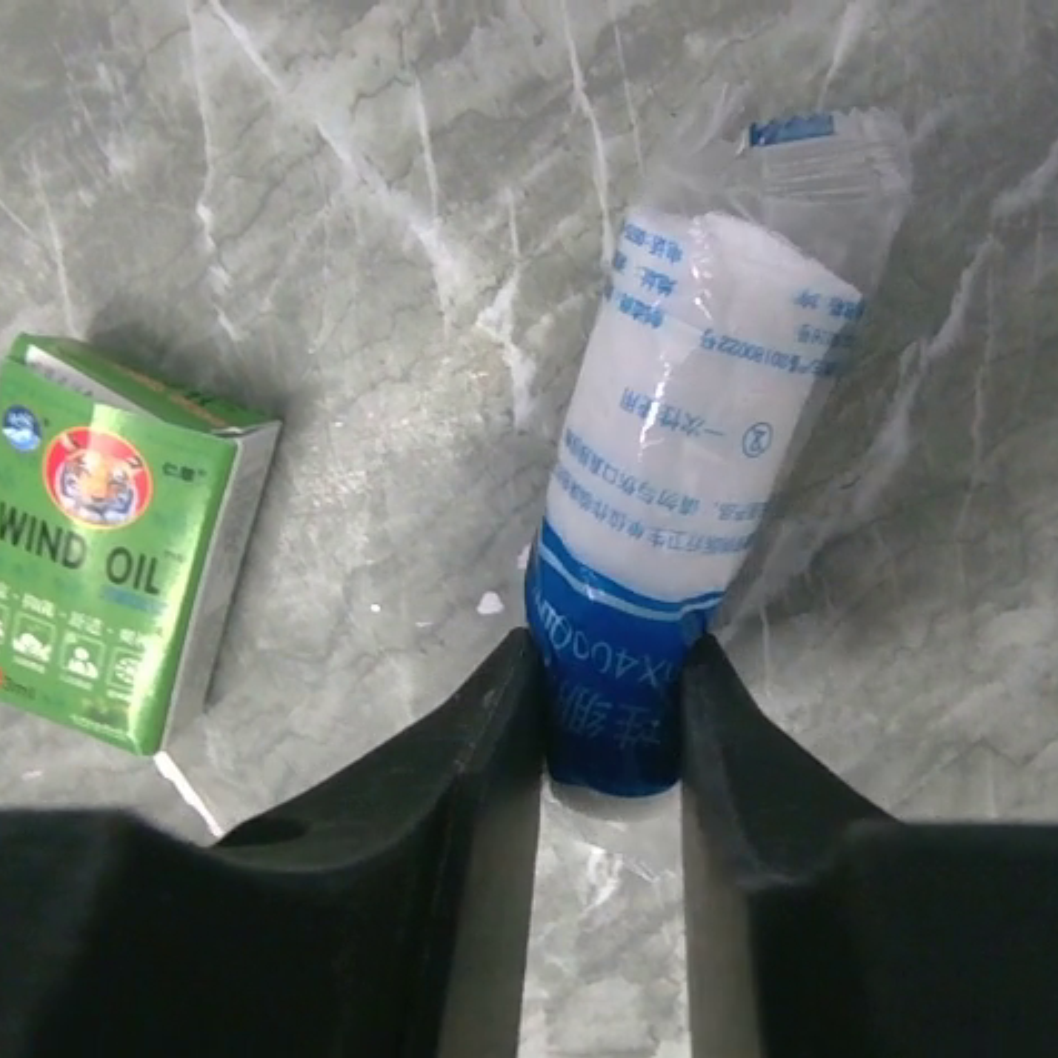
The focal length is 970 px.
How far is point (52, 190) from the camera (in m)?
0.144
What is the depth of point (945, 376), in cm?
14.5
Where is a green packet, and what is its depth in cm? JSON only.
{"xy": [125, 456], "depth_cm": 13.6}
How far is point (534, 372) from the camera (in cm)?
14.8
